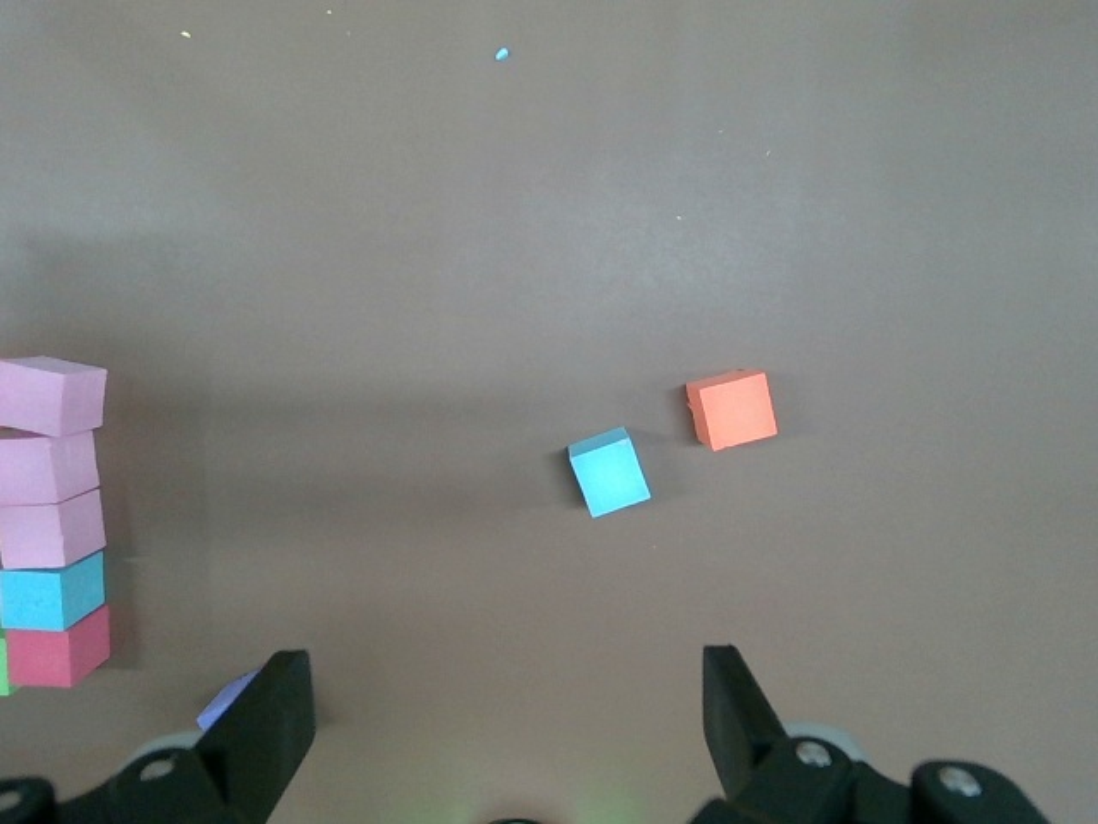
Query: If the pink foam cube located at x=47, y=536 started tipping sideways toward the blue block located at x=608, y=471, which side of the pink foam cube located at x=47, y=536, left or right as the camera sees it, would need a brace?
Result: right
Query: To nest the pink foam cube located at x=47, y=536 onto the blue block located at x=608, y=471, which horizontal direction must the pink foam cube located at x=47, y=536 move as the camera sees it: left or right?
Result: right
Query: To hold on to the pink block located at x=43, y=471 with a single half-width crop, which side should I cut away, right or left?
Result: right
